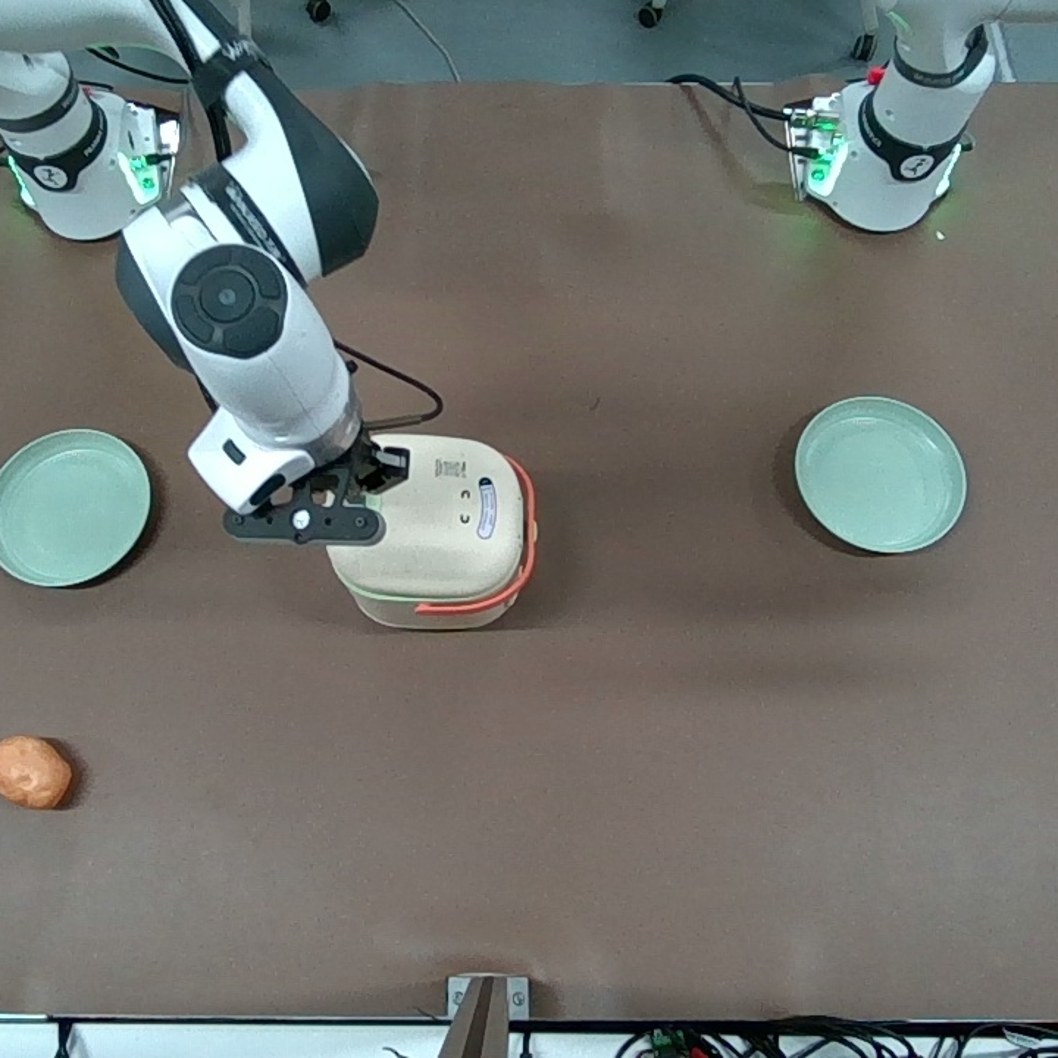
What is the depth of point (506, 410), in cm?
119.4
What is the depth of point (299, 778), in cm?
104.5
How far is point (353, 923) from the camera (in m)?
0.99
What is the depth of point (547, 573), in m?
1.12
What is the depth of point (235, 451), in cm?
69.1
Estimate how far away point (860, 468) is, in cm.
114.9
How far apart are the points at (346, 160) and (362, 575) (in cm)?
41.2
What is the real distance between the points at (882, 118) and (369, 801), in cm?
98.5
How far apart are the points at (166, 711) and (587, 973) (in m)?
0.52
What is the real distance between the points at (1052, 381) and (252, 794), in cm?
107.4
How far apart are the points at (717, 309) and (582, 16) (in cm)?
159.7
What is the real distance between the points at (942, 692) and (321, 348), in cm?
80.9
